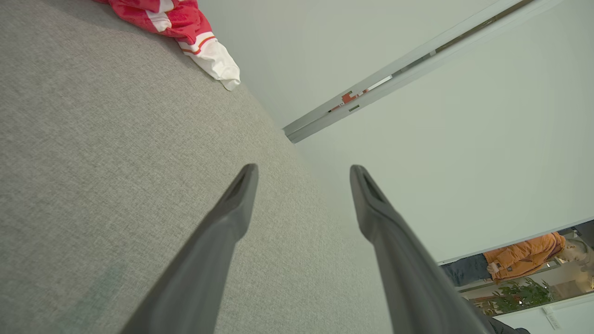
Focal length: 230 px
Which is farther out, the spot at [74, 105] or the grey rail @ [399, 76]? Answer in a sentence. The farther one is the grey rail @ [399, 76].
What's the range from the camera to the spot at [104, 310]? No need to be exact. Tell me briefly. 13 centimetres.
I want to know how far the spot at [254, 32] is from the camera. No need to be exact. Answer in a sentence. It's roughly 63 centimetres from the lens.
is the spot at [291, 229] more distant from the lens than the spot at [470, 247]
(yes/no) No
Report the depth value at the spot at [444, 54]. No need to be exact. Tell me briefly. About 62 centimetres.
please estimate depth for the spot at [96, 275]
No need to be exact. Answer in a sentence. I'd estimate 13 centimetres.
